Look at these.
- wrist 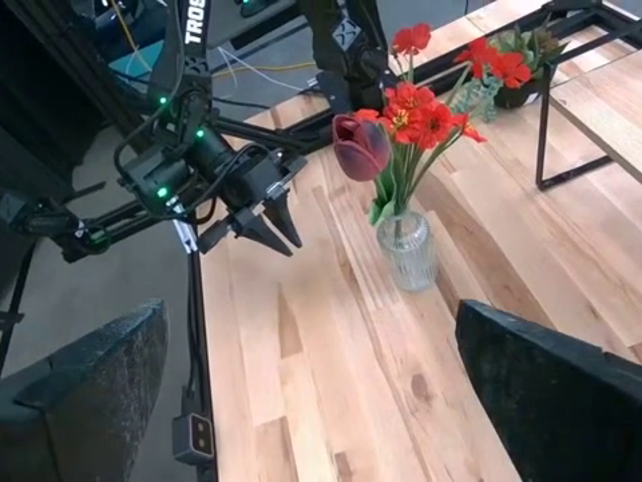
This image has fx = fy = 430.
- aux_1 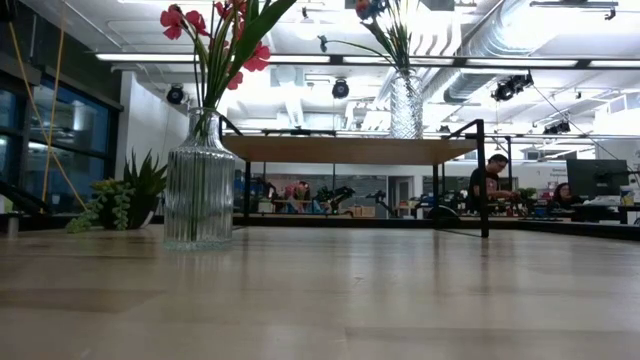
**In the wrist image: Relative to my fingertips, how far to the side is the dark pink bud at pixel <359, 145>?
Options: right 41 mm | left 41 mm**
right 41 mm

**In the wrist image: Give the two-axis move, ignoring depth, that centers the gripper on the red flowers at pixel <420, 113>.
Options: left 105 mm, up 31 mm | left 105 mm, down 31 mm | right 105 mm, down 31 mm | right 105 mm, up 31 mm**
right 105 mm, up 31 mm

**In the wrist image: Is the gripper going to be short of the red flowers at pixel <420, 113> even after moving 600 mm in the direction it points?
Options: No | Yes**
No

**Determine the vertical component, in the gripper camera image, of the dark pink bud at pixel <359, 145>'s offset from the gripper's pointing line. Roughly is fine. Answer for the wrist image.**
up 16 mm

